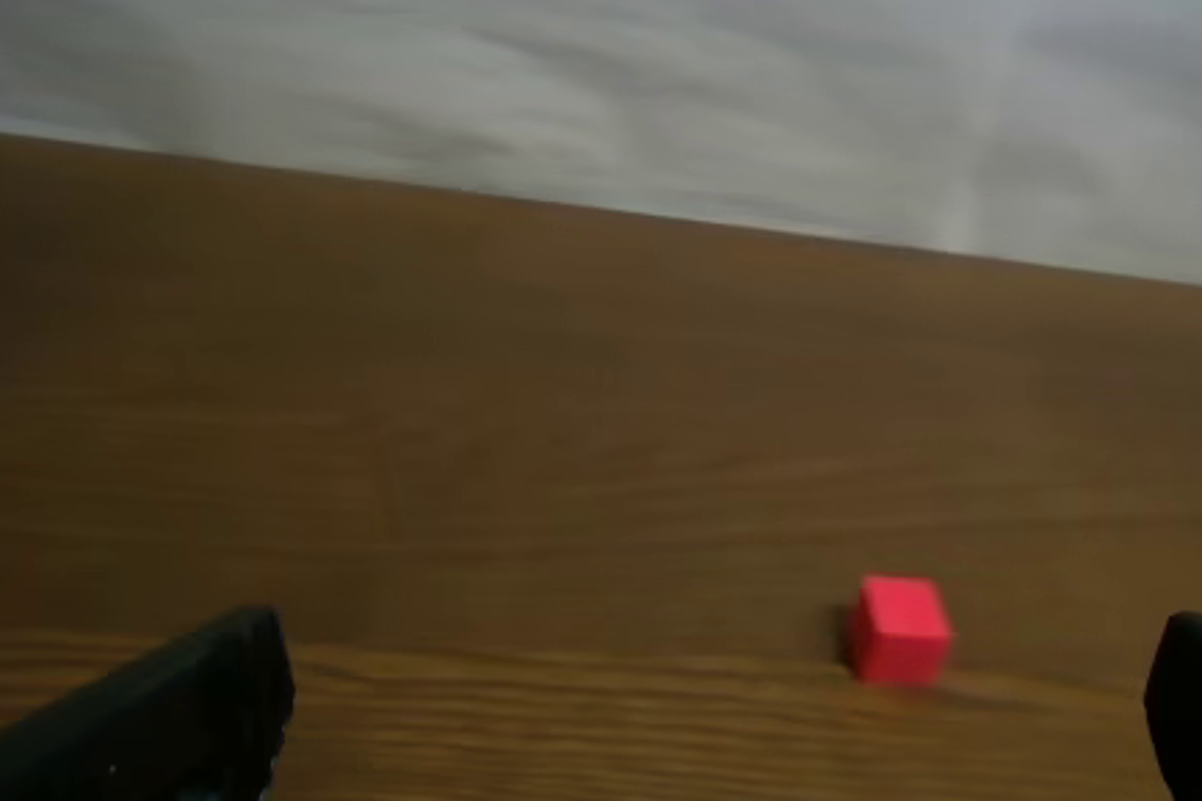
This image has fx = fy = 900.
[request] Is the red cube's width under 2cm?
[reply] No.
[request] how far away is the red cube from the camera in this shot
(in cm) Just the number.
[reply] 30.4
